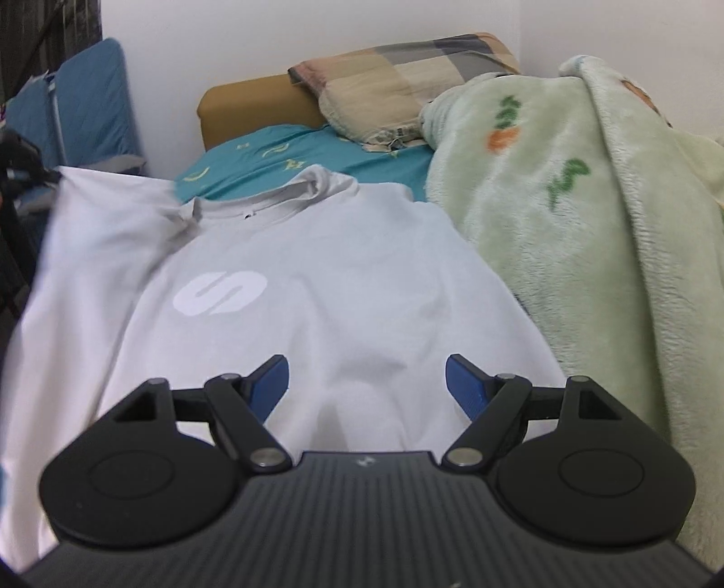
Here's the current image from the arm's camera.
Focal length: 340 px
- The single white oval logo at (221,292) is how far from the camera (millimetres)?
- ~318 millimetres.
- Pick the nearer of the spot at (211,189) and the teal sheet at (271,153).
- The spot at (211,189).
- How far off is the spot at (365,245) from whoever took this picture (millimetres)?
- ~335 millimetres.
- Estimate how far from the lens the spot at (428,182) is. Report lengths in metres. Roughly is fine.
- ~0.39 metres.
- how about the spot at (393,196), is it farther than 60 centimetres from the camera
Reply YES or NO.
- NO.
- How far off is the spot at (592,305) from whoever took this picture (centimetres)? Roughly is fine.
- ~18 centimetres.
